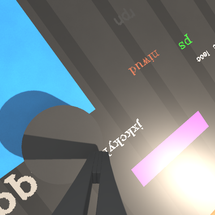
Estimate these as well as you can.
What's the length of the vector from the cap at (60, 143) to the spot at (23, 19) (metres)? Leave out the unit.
0.115
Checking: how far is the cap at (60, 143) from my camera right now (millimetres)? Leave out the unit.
110
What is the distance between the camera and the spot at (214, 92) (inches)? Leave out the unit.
6.7
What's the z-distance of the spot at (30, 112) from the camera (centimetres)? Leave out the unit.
13.3
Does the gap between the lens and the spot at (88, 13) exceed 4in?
Yes
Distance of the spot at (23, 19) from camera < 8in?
Yes
